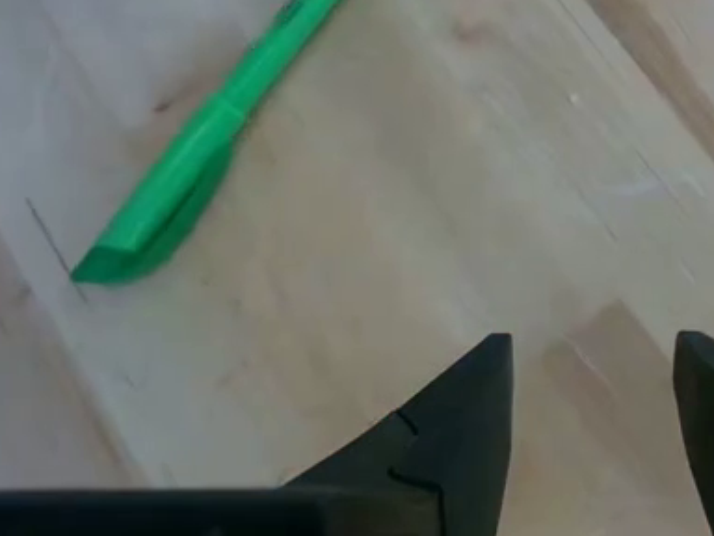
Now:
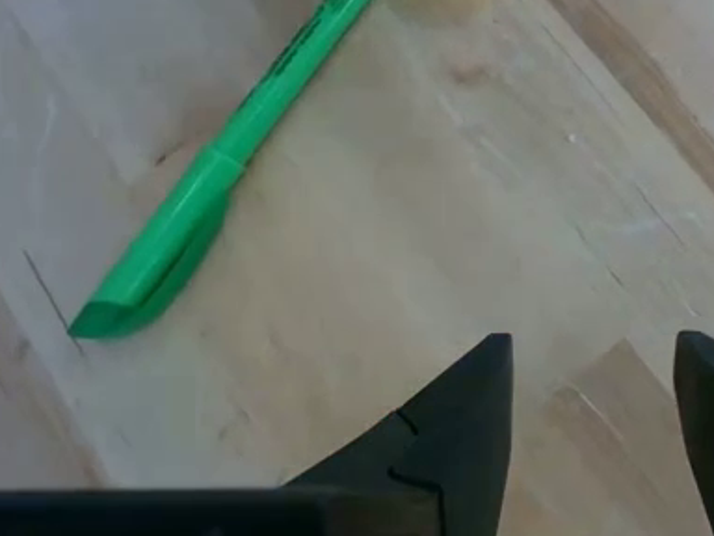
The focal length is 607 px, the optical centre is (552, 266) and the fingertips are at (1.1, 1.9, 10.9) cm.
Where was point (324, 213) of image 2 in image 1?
[327, 165]
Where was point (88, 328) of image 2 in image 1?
[92, 273]
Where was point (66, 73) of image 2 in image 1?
[65, 18]
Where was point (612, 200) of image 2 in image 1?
[612, 160]
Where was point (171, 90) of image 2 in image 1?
[173, 38]
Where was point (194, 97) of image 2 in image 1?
[195, 47]
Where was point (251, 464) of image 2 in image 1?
[255, 412]
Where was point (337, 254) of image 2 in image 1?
[339, 206]
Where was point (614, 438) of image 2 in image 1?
[608, 392]
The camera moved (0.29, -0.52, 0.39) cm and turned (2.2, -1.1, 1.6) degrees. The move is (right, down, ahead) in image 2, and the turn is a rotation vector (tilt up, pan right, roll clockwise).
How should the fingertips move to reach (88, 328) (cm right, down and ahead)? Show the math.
In image 1: (92, 273)
Lens distortion: small
With the camera's turn undone = (92, 273) rotated by (-2.2, 1.1, -1.6) degrees = (110, 309)
Parallax in x = 110 - 88 = 22 px
Pixels from centre = 110 - 552 = -442 px
Depth = (focal length * move right - pixels from centre * move ahead) / parallax = (607 * 0.29 - (-442) * 0.39) / 22 = (176.03 - (-172.38)) / 22 = 348.41 / 22 = 15.8 cm
Right of the camera = (x - centre x) * depth / focal length = (88 - 552) * 15.8 / 607 = -12.1 cm
Down from the camera = (y - centre y) * depth / focal length = (328 - 266) * 15.8 / 607 = 1.6 cm
Offset = (right, down, depth) - fingertips = (-12.1, 1.6, 15.8) - (1.1, 1.9, 10.9) = (-13.2, -0.3, 4.9) cm
Between the fingers? no
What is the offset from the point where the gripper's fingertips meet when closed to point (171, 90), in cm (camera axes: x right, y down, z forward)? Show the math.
In image 1: (173, 38)
Lens distortion: small
With the camera's turn undone = (173, 38) rotated by (-2.2, 1.1, -1.6) degrees = (188, 77)
Parallax in x = 188 - 171 = 17 px
Pixels from centre = 188 - 552 = -364 px
Depth = (focal length * move right - pixels from centre * move ahead) / parallax = (607 * 0.29 - (-364) * 0.39) / 17 = (176.03 - (-141.96)) / 17 = 317.99 / 17 = 18.7 cm
Right of the camera ≈ -11.9 cm
Down from the camera ≈ -5.5 cm
Offset = (right, down, depth) - fingertips = (-11.9, -5.5, 18.7) - (1.1, 1.9, 10.9) = (-13.0, -7.4, 7.8) cm
Between the fingers? no
